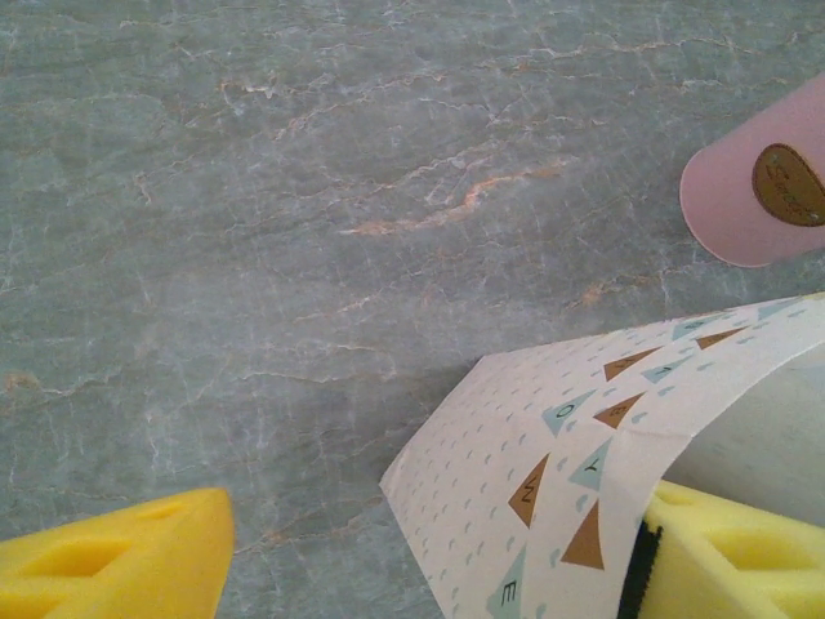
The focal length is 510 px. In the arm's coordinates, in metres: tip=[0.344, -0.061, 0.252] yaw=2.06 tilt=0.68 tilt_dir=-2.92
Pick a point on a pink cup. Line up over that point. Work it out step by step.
Pink cup: at (752, 192)
Where the gripper would land: (339, 438)
Offset right in the image ≈ 0.265 m
Offset up in the image ≈ 0.156 m
Image right, in the arm's axes = (cos(yaw), sin(yaw)) = (cos(2.06), sin(2.06)) = (-0.470, 0.883)
Image up, in the arm's axes = (-sin(yaw), cos(yaw)) = (-0.883, -0.470)
Move = offset right × image right + offset up × image up = 0.265 × (-0.470, 0.883) + 0.156 × (-0.883, -0.470) = (-0.262, 0.161) m
Goal = tip + move = (0.344, -0.061) + (-0.262, 0.161) = (0.082, 0.100) m
Length of the move = √((-0.262)² + 0.161²) = 0.308 m
Lined up before moving (within 0.02 m)? 0.308 ≥ 0.02, so no
